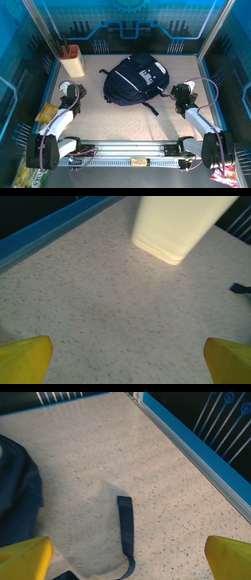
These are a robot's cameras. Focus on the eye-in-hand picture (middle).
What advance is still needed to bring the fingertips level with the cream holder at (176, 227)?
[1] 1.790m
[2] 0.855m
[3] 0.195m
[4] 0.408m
3
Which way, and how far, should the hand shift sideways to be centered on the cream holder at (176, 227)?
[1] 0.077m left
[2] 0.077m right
2
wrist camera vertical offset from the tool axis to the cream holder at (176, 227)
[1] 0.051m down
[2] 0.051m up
2
